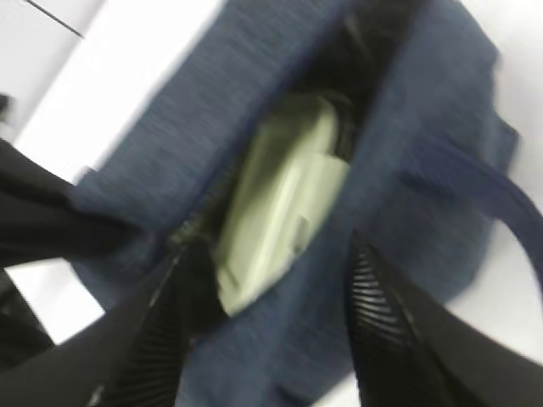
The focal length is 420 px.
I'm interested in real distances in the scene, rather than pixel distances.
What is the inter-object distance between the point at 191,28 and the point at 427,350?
1.864 ft

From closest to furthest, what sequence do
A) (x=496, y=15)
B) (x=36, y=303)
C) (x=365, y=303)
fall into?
(x=365, y=303)
(x=496, y=15)
(x=36, y=303)

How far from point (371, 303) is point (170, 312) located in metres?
0.05

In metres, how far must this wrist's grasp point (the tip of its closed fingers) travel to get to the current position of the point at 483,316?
0.21

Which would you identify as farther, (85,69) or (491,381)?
(85,69)

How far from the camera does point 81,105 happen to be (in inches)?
25.40

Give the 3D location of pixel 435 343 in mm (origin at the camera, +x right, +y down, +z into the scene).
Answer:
(28, 27, 73)

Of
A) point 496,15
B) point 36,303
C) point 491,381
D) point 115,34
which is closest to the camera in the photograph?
point 491,381

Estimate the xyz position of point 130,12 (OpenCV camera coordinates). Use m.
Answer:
(-0.228, -0.280, 0.669)

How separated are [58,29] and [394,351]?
2.818ft

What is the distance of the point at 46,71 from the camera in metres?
0.78

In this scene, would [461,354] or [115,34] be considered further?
[115,34]

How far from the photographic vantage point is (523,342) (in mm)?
252

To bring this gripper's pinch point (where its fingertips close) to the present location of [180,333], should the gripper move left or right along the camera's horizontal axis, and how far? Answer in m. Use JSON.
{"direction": "left", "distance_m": 0.022}

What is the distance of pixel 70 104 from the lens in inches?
26.11

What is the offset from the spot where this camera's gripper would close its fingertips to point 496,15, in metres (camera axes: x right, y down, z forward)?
(0.181, -0.165, 0.217)

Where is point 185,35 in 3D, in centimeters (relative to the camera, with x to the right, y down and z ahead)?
(-11.9, -20.7, 56.7)

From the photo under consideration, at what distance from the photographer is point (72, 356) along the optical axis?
2.67 inches

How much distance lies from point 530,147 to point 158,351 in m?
0.29

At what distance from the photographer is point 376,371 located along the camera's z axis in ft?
0.31

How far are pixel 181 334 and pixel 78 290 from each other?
17.66 inches

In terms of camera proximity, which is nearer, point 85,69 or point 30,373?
point 30,373

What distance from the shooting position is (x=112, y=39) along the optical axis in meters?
0.67

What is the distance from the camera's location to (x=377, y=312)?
9.3cm

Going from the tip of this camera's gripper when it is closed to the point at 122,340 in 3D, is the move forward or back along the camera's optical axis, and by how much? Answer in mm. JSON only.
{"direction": "back", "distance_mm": 48}

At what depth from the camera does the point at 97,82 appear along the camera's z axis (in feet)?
2.12

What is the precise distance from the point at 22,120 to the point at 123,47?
10.23 inches
